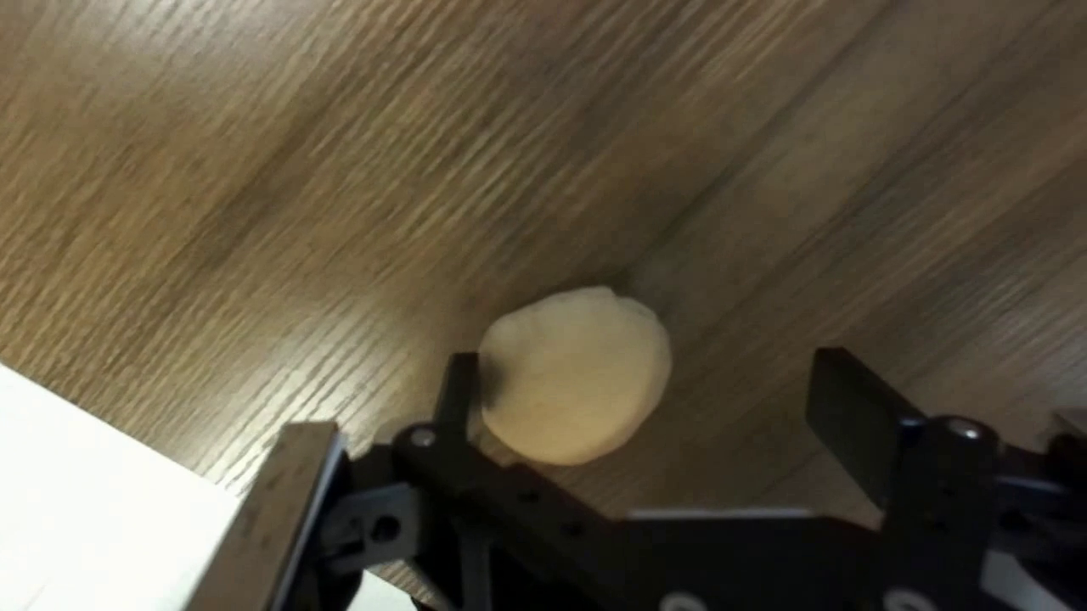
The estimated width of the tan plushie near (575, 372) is 5 cm.
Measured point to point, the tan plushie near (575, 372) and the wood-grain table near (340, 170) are 8 cm apart.
